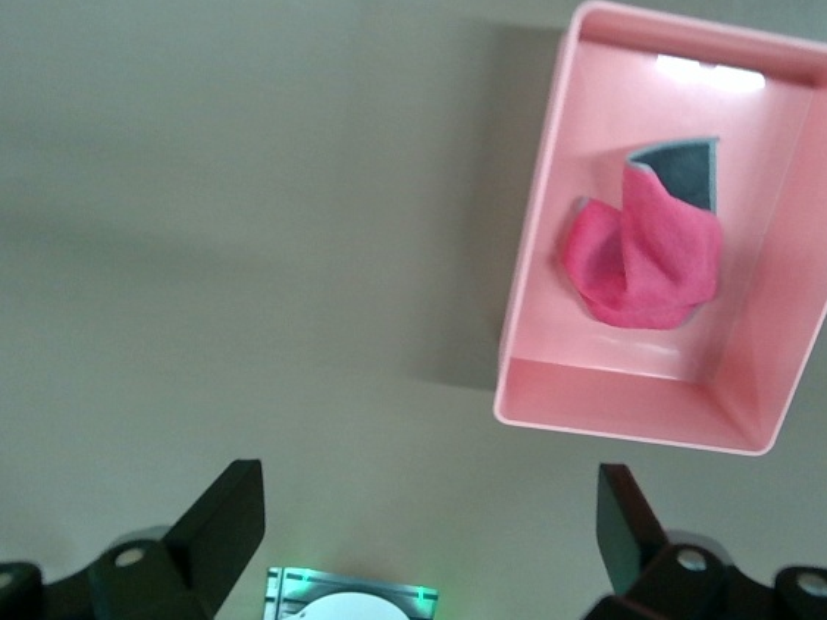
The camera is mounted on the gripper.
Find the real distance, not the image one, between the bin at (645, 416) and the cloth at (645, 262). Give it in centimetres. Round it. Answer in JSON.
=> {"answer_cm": 14}
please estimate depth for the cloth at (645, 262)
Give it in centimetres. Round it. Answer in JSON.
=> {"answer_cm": 47}
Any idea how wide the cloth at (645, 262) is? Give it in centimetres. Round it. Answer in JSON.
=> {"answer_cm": 13}
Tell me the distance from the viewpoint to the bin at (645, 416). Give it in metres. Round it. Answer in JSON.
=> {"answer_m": 0.50}
